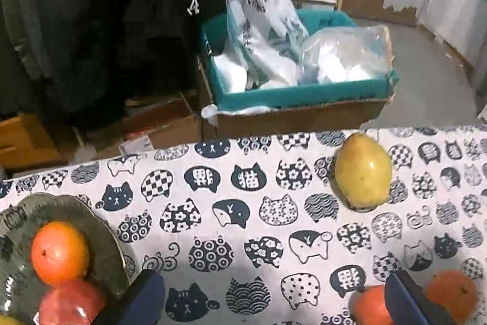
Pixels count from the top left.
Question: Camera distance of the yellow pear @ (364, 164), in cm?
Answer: 29.2 centimetres

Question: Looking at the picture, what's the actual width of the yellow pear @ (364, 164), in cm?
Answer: 6.3 centimetres

